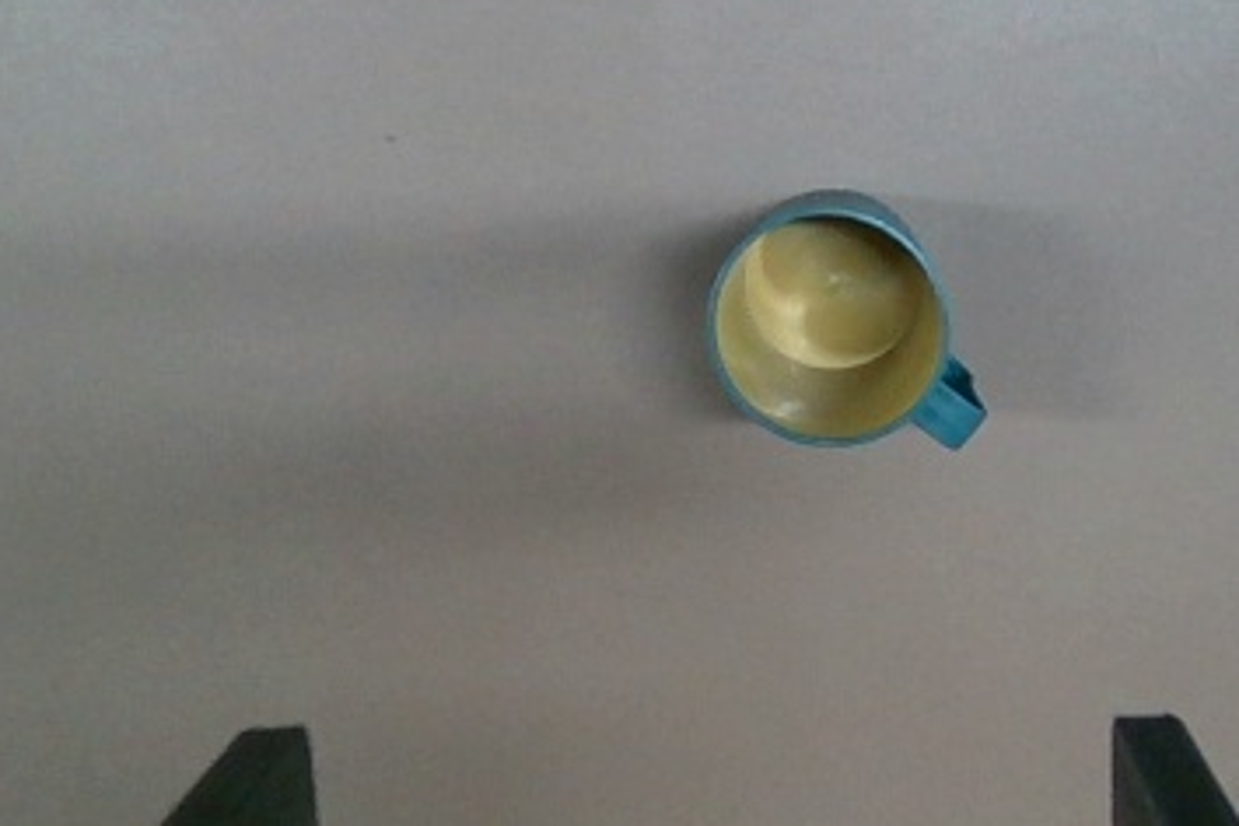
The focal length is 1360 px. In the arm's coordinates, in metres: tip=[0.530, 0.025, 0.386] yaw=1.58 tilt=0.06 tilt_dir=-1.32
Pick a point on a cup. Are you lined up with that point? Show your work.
Cup: at (827, 309)
Where the gripper would land: (833, 268)
Offset right in the image ~ -0.002 m
Offset up in the image ~ -0.017 m
Image right, in the arm's axes = (cos(yaw), sin(yaw)) = (cos(1.58), sin(1.58)) = (-0.009, 1.000)
Image up, in the arm's axes = (-sin(yaw), cos(yaw)) = (-1.000, -0.009)
Move = offset right * image right + offset up * image up = -0.002 * (-0.009, 1.000) + (-0.017) * (-1.000, -0.009) = (0.017, -0.002) m
Goal = tip + move = (0.530, 0.025) + (0.017, -0.002) = (0.547, 0.023) m
Length of the move = sqrt(0.017**2 + (-0.002)**2) = 0.017 m
Lined up (within 0.02 m)? 0.017 < 0.02, so yes
